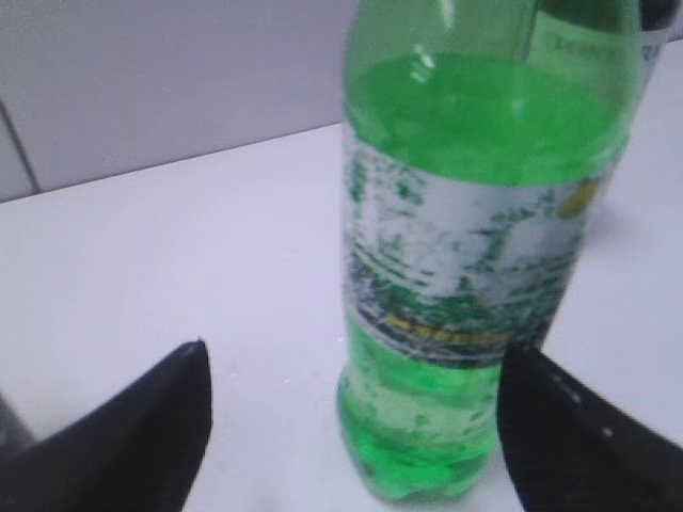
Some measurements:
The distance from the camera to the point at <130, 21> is 11.0 in.
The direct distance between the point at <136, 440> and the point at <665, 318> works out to 10.3 in.
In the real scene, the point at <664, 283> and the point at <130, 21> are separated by 12.3 in, point to point.
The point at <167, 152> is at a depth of 13.2 in.
